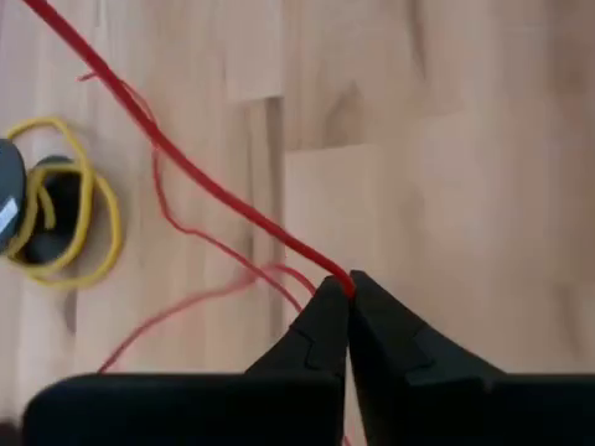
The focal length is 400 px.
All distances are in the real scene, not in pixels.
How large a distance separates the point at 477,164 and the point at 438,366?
13.2cm

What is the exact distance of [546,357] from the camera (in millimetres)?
152

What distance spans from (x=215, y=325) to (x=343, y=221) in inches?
3.28

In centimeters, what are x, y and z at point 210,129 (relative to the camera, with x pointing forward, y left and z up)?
(21.8, 4.7, 5.0)

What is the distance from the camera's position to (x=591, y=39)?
16.0 cm

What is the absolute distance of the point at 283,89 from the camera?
0.205m

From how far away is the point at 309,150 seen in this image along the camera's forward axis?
196mm

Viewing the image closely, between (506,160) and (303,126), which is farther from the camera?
(303,126)

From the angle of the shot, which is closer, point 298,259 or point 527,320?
point 527,320

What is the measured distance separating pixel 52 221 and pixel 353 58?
0.182 meters

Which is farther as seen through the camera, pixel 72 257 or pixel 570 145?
pixel 72 257

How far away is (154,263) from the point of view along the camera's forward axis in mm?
219

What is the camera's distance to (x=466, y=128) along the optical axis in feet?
0.566

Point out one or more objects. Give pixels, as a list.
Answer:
- loose red cord [206, 182]

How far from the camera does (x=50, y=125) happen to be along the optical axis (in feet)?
0.851

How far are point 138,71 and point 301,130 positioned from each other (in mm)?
114

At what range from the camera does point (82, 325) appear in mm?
231

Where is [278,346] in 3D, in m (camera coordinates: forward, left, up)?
(0.067, 0.003, -0.021)
